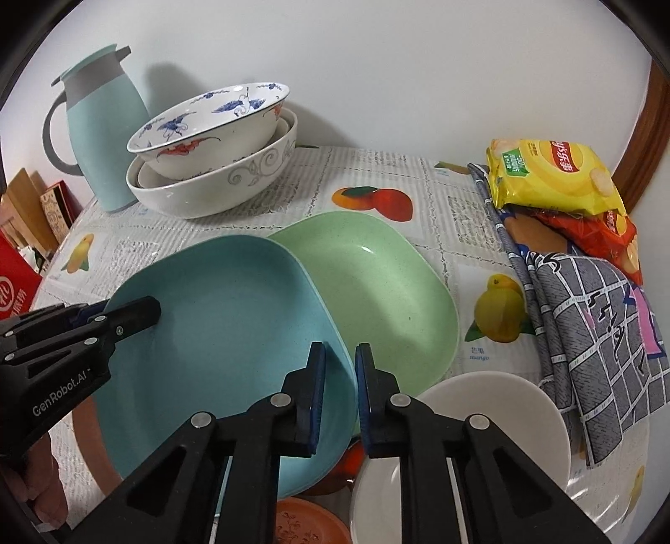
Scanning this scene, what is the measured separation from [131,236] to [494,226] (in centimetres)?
41.4

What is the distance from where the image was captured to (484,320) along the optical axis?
0.599 feet

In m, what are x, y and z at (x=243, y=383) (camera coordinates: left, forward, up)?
(0.054, 0.130, -0.055)

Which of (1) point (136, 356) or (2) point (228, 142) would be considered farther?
(2) point (228, 142)

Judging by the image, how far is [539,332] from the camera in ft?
0.55

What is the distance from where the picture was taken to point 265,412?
2.64 inches

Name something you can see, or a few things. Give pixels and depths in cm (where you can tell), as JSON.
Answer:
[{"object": "teal plate", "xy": [226, 318], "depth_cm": 14.3}, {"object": "light-blue thermos jug", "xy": [105, 121]}, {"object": "small brown dish", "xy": [310, 523]}, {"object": "folded checked cloth", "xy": [595, 318]}, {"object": "white bowl", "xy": [520, 418], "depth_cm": 10.2}, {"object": "green plate", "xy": [377, 293], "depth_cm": 19.0}]

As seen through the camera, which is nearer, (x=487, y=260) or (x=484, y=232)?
(x=487, y=260)

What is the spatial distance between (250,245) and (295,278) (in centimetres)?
3.5

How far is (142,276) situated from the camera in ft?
0.40

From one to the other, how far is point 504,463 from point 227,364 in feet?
0.46

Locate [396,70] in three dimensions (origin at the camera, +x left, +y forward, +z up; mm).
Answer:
(-69, 229, 265)

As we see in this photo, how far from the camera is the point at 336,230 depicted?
19.3 centimetres

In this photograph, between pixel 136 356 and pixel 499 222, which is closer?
pixel 136 356

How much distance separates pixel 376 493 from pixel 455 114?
1.287 feet

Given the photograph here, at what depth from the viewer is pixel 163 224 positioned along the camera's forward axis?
9.15 inches

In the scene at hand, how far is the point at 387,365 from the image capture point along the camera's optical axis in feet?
0.53

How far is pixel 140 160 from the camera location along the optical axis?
0.20m
